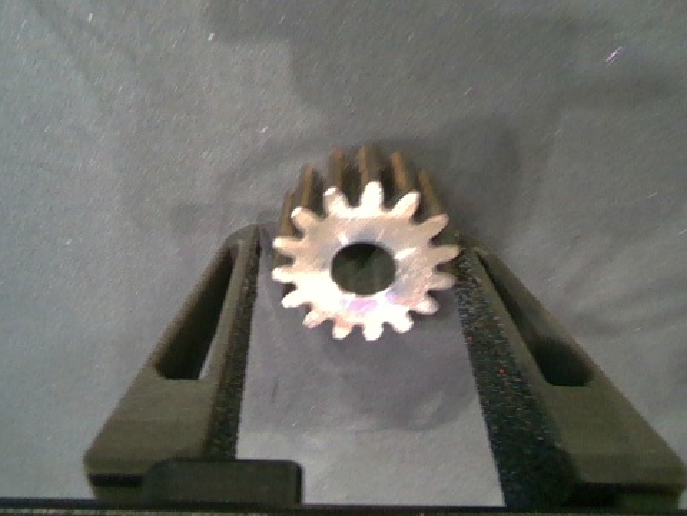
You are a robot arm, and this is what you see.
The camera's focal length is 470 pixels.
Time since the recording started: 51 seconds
Does pixel [130, 85] lie beyond 20 cm of the camera? Answer in JSON.
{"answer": false}
Out of pixel [465, 222] and pixel [639, 489], which is closer in? Answer in JSON.
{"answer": "pixel [639, 489]"}
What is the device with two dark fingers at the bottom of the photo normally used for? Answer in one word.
gripping
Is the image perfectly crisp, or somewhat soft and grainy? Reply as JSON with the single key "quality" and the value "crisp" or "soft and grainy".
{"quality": "soft and grainy"}
Check whether the distance from the camera to pixel [175, 215] is below 30 cm. Answer in JSON.
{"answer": true}
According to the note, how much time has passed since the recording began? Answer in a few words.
51 seconds
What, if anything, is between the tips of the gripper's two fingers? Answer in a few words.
a metal gear
Which is farther from the spot the photo was taken from, pixel [660, 316] or the smaller gear at [364, 270]? Answer in JSON.
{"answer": "pixel [660, 316]"}
